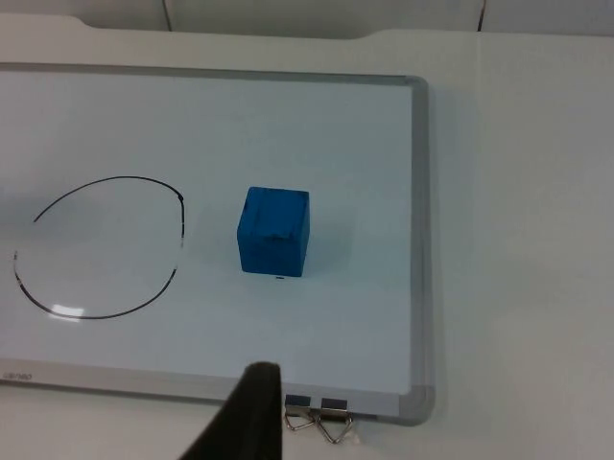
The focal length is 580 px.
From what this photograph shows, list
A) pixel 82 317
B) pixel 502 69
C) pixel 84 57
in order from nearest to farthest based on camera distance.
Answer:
1. pixel 82 317
2. pixel 502 69
3. pixel 84 57

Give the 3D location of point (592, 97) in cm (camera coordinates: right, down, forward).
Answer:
(29.2, -15.3, 60.2)

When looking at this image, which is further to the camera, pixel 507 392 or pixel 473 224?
pixel 473 224

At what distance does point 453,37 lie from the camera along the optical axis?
684mm

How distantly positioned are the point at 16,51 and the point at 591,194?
2.145 ft

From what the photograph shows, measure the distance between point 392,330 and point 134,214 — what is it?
0.813ft

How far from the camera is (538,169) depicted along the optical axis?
538mm

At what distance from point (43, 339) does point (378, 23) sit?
1.749ft

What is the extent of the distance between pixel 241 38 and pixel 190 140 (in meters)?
0.196

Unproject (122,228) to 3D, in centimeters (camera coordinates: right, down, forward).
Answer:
(-15.8, -1.6, 50.6)

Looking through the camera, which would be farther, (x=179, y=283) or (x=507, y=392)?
(x=179, y=283)

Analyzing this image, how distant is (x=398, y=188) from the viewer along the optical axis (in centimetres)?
52.3

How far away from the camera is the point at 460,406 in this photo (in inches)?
15.55

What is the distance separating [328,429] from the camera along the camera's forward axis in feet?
1.275

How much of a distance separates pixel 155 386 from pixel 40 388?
83mm

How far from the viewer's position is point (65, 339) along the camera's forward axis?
1.435 ft

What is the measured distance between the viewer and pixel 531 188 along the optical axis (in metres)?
0.523

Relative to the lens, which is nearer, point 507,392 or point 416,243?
point 507,392

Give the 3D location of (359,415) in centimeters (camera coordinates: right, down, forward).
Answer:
(3.6, 11.3, 39.3)

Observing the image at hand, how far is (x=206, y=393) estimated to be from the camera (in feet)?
1.330

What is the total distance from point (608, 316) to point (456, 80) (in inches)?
12.12

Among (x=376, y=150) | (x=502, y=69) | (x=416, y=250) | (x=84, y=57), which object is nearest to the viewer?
(x=416, y=250)

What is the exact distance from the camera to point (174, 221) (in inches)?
20.00
